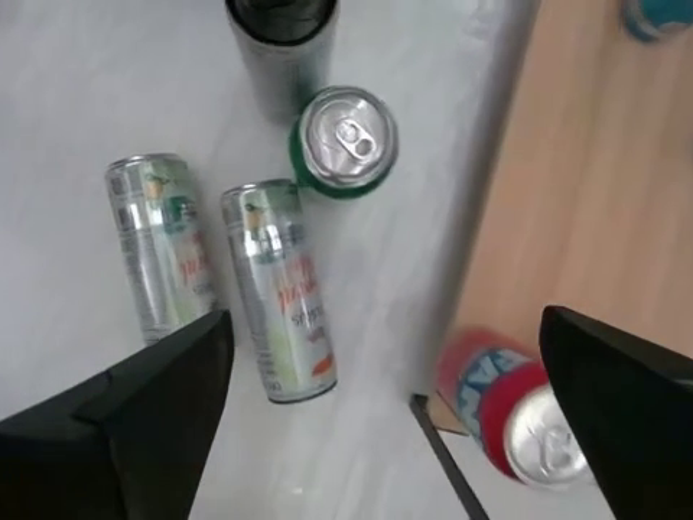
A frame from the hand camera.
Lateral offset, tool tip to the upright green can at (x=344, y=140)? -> left by 1.0 centimetres
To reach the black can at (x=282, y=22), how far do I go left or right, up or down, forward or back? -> left by 3.9 centimetres, up by 8.4 centimetres, forward by 15.0 centimetres
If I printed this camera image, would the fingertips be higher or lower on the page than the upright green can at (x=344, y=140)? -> lower
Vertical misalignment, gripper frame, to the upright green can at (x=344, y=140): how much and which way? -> up by 2.7 centimetres
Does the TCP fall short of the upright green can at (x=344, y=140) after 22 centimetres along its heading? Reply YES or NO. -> NO
